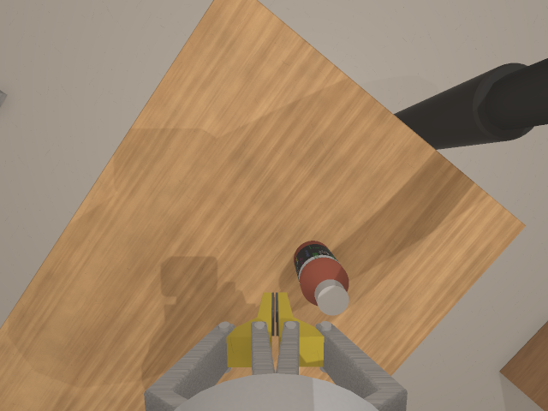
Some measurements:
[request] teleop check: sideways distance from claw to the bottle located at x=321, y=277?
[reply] 4.7 centimeters to the right
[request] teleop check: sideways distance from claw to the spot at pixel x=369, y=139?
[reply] 12.2 centimeters to the right
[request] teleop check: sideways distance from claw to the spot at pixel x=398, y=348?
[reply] 18.3 centimeters to the right
